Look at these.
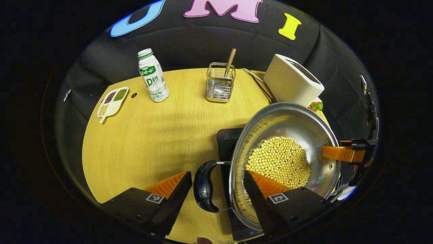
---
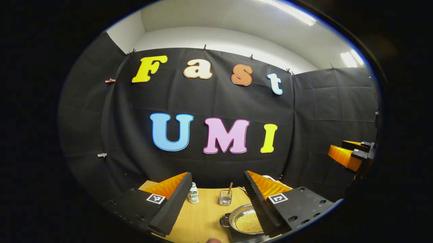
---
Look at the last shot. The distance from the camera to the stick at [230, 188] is 0.566 m.
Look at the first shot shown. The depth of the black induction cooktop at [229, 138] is 0.205 m.
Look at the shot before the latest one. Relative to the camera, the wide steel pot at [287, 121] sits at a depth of 0.196 m.
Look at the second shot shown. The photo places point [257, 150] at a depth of 0.777 m.
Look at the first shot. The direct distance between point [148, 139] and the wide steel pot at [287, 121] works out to 0.339 m.
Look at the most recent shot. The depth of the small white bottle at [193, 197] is 0.484 m.
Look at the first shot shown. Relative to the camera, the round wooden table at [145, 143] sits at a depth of 0.238 m.
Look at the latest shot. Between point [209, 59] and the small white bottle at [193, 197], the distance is 1.089 m.
